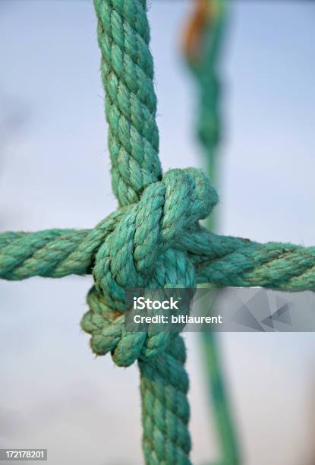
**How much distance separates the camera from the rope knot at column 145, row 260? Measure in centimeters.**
28.7 cm

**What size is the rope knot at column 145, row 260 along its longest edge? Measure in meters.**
0.063 m

